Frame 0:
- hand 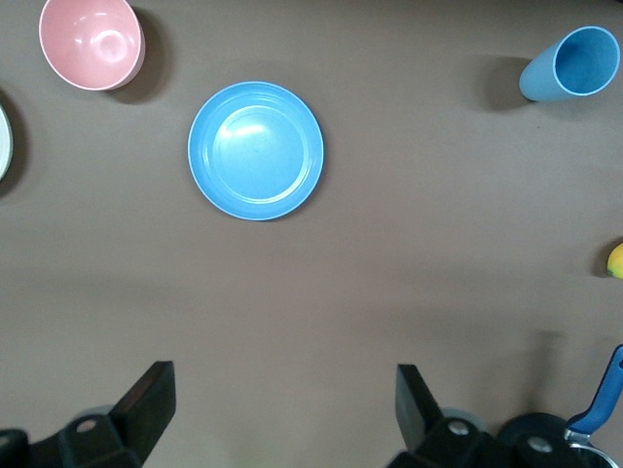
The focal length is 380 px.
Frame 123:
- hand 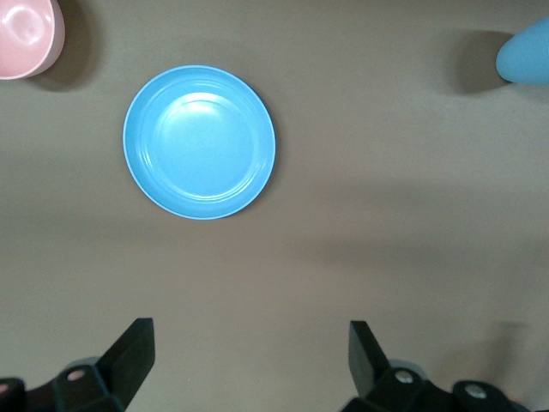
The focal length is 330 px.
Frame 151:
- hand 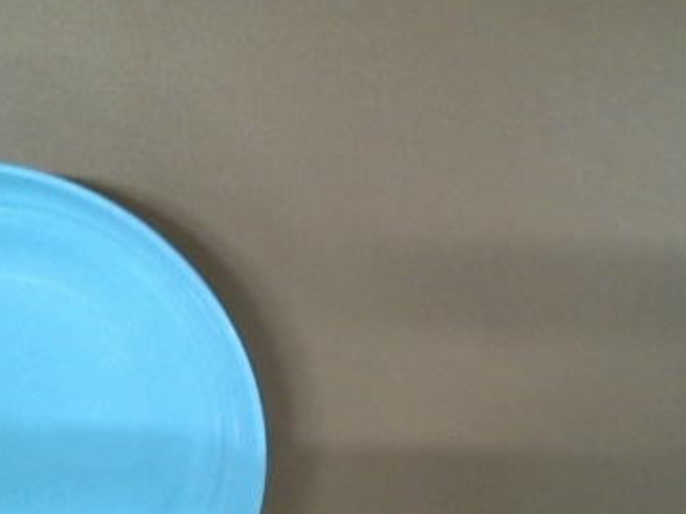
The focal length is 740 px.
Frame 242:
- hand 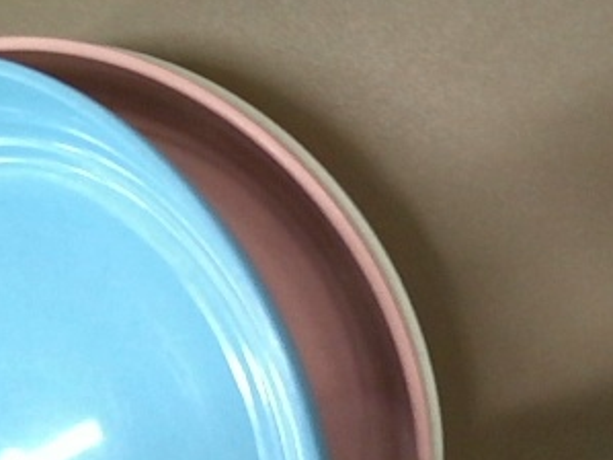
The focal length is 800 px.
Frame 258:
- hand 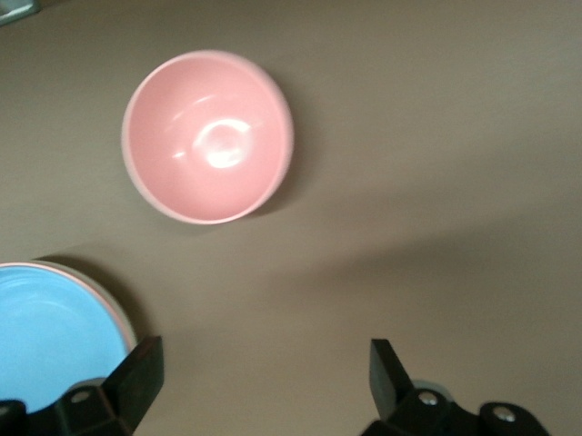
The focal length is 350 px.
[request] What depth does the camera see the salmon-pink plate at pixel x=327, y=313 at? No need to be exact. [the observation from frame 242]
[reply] Estimated at 17 centimetres.
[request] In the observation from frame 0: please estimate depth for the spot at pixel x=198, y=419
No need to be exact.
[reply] 65 centimetres, roughly.
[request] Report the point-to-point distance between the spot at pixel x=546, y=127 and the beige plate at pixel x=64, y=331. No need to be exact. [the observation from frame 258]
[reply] Best guess: 50 centimetres.
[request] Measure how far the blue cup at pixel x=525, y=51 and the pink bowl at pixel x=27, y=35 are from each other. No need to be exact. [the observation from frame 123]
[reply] Best guess: 59 centimetres.
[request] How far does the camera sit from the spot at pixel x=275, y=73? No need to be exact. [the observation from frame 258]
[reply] I'd say 32 centimetres.
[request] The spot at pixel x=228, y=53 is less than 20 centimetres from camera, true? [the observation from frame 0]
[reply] no
